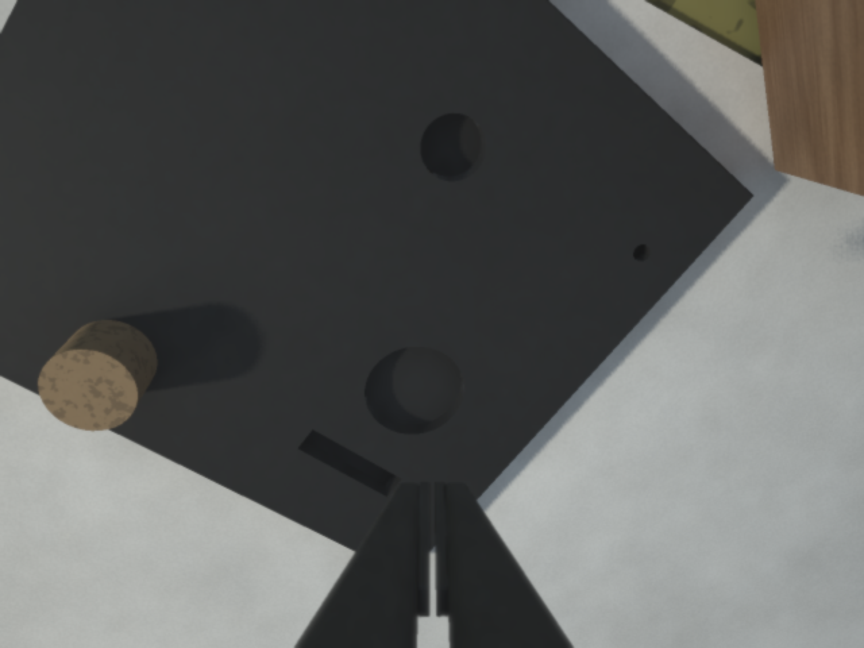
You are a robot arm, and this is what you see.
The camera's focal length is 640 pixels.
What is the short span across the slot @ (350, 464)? Approximately 0.7 centimeters
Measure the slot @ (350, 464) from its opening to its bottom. Approximately 0.5 centimeters
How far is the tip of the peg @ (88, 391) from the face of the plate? Approximately 1.6 centimeters
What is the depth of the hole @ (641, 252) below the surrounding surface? Approximately 0.5 centimeters
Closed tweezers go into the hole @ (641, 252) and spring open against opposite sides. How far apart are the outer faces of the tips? Approximately 0.4 centimeters
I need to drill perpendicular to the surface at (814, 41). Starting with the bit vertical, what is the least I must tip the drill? Approximately 90°
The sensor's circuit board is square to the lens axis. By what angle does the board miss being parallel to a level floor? Approximately 24°
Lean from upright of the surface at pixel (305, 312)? Approximately 90°
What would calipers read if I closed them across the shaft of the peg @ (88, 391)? Approximately 2.0 centimeters
